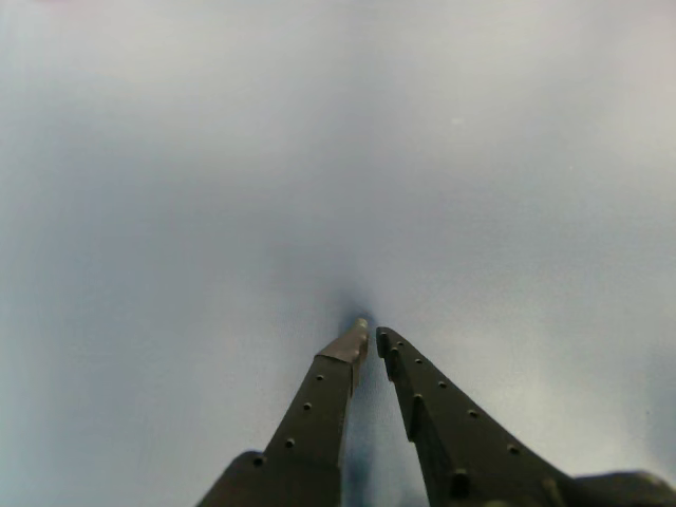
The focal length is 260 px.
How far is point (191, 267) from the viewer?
12.8cm

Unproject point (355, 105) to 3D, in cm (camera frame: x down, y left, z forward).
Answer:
(-7.2, -1.2, 12.6)

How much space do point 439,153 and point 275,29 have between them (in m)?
0.10

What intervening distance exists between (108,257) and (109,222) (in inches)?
0.68

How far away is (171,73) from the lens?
0.13 m

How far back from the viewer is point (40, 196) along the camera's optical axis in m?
0.13

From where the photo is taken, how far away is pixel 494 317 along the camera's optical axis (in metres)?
0.12

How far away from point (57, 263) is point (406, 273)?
0.571ft

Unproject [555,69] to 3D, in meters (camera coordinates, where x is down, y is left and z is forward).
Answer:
(-0.088, -0.108, 0.122)

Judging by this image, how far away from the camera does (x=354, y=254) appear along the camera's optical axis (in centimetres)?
12.6

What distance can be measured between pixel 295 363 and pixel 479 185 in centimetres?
12.4

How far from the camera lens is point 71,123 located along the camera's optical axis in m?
0.13

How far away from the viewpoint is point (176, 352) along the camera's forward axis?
129 mm

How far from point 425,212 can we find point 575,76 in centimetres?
9.7

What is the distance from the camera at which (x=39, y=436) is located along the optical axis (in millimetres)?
132

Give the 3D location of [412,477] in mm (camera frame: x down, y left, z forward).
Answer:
(110, -40, 127)

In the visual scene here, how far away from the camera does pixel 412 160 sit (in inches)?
4.93

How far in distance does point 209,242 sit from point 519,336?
15.6 centimetres
